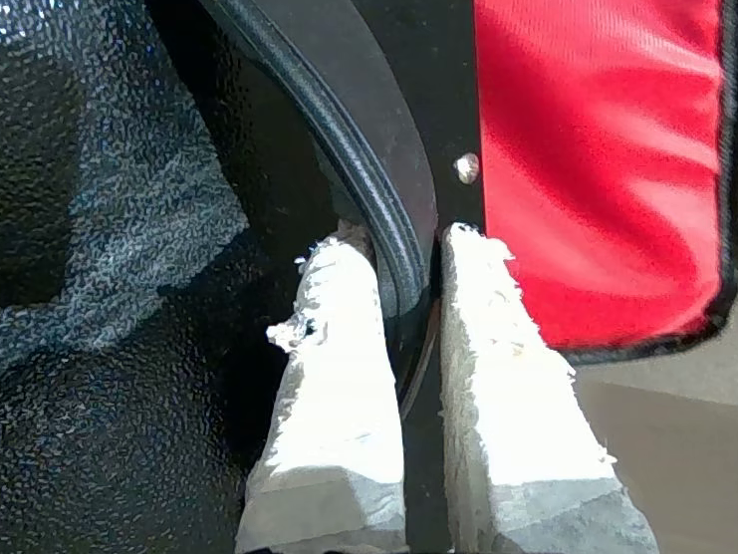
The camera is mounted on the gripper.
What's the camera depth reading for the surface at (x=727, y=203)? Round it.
29 centimetres or so.
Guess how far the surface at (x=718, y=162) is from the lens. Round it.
Roughly 28 centimetres from the viewpoint.
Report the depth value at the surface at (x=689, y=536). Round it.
Its depth is about 44 centimetres.
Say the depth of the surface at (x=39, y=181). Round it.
The depth is 12 centimetres.
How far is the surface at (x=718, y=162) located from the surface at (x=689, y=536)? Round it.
Roughly 29 centimetres in a straight line.
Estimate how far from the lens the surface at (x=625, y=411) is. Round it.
41 centimetres or so.
